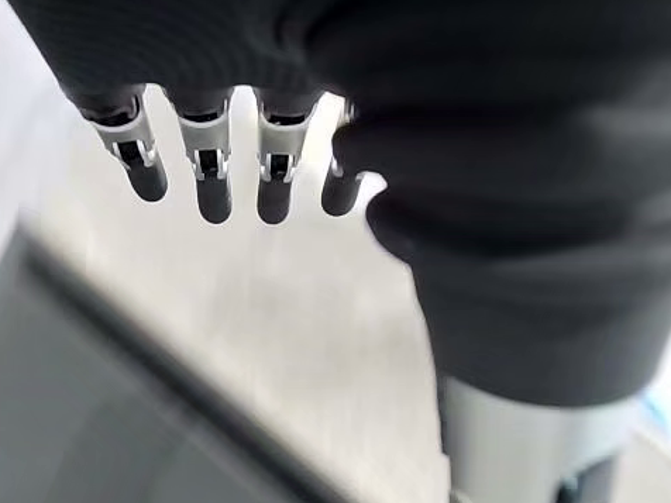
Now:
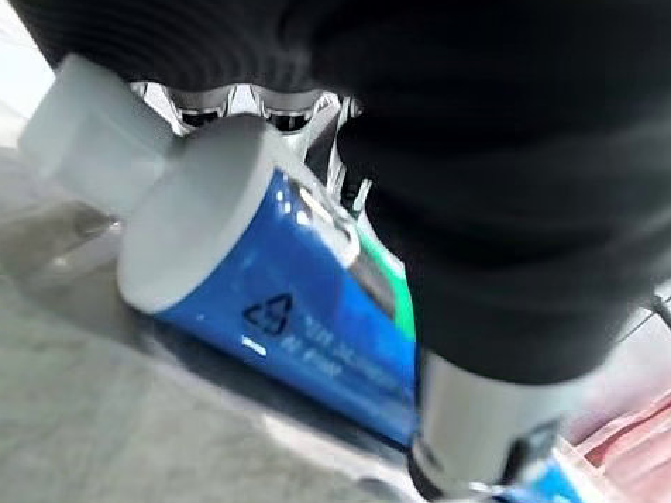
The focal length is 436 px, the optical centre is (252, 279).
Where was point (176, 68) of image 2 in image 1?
on the gripper
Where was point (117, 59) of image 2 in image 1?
on the gripper
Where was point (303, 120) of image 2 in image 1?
on the gripper
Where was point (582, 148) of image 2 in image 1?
on the gripper
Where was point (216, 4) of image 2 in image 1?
on the gripper
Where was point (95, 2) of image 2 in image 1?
on the gripper
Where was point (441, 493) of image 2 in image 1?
on the gripper
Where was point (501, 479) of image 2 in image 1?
on the gripper
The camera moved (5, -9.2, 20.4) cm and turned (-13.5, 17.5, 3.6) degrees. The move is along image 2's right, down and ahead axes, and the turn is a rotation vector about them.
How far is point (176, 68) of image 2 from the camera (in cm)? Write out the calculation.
Same point in image 1: it moves with the camera, so can't triangulate
Depth by eye ≈ 8.9 cm
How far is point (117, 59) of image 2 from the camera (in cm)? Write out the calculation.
Same point in image 1: it moves with the camera, so can't triangulate
Depth by eye ≈ 8.6 cm
